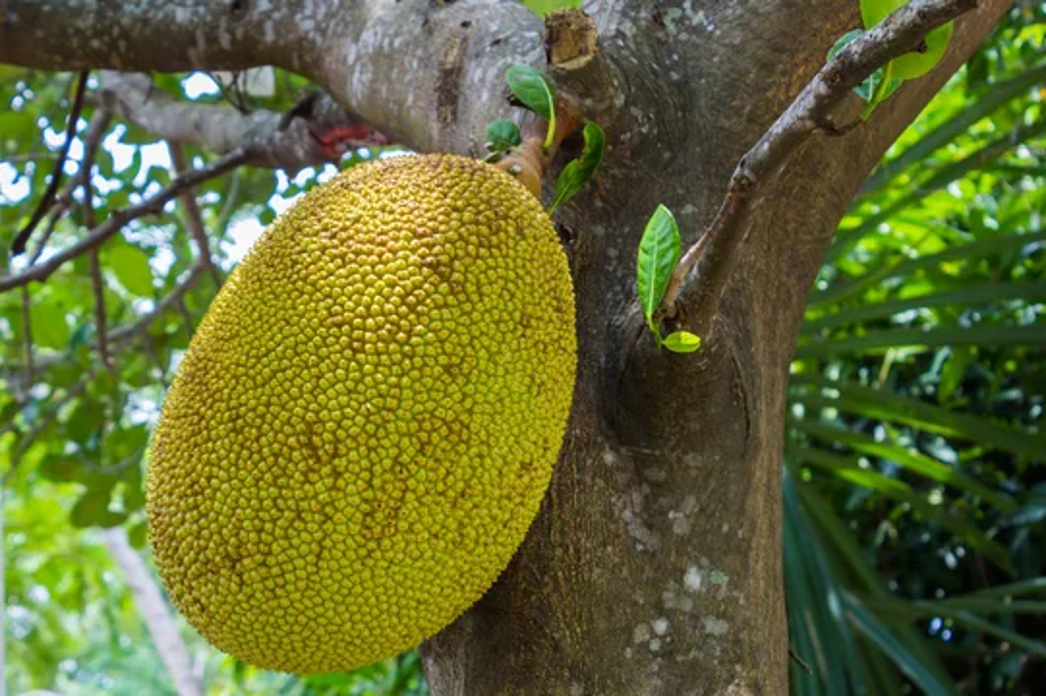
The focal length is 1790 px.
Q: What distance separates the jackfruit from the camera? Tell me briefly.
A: Looks like 1.27m.
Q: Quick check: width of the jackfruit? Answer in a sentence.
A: I'd put it at 0.28m.
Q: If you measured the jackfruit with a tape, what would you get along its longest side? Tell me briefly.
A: Best guess, 0.40m.
